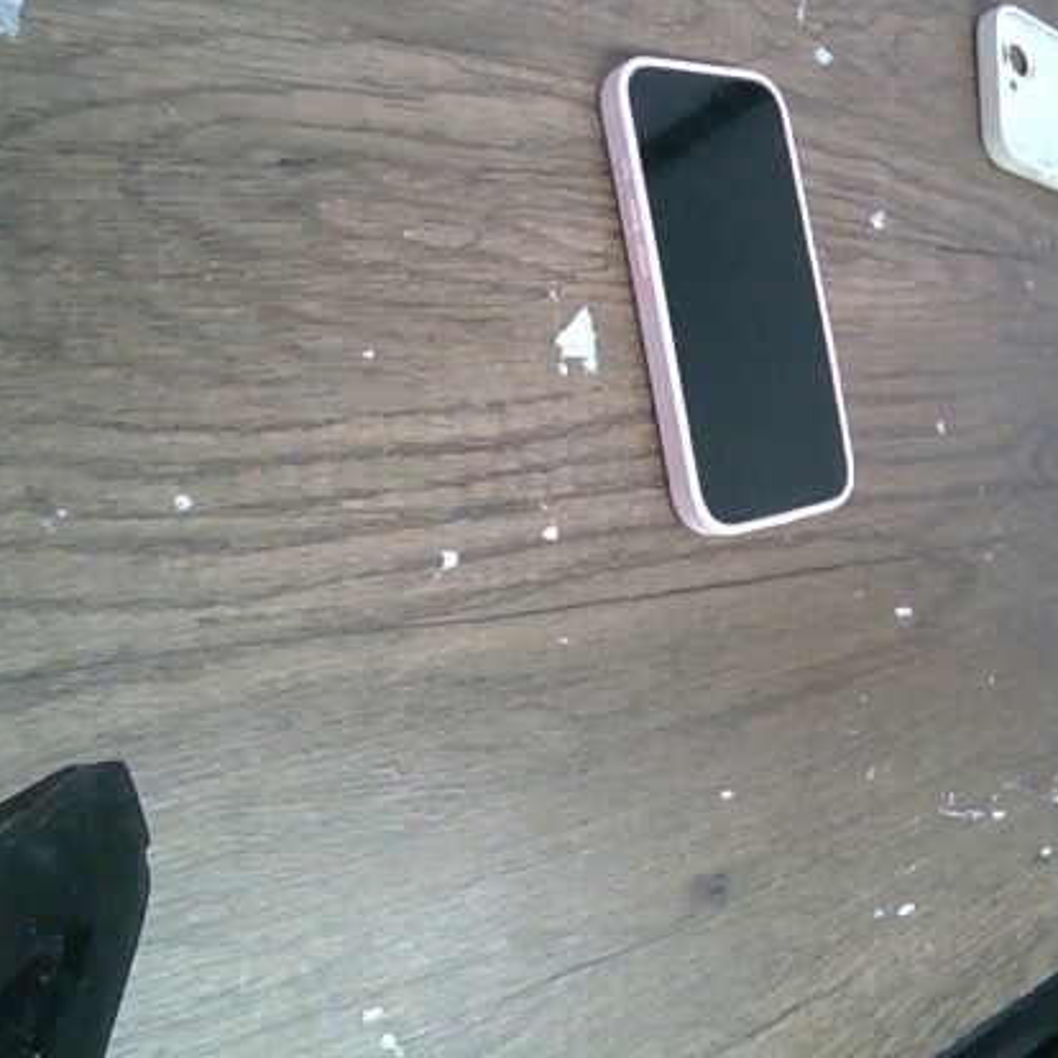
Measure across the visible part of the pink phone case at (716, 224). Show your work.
Actual size ≈ 15.2 cm
Edge pixels: (687, 61), (771, 526)
Size in the image = √((771 - 687)² + (526 - 61)²) = 473 px
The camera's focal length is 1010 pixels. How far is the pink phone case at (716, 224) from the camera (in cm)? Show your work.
Distance from the camera = focal length × actual size / size in the image = 1010 × 15.2 / 473 = 32.5 cm
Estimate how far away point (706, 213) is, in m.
0.319
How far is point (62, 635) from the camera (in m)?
0.207
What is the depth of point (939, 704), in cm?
37.8
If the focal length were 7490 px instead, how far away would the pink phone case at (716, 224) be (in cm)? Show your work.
Distance from the camera = focal length × actual size / size in the image = 7490 × 15.2 / 473 = 240.7 cm
